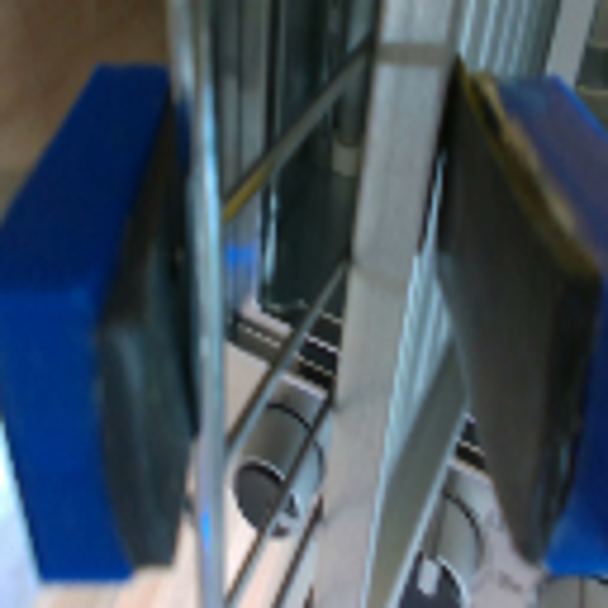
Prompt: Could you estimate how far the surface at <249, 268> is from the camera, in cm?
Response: 24.6 centimeters

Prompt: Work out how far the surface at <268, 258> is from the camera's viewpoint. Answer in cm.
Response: 24.9 centimeters

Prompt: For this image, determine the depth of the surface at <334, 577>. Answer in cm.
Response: 15.1 centimeters

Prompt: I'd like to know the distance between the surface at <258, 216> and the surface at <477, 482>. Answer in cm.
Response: 11.8 centimeters

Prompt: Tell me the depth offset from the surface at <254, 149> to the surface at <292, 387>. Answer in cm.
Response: 3.9 centimeters

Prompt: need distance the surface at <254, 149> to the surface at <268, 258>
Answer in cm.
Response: 4.2 centimeters

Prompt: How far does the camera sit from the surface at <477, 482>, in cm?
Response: 23.0 centimeters

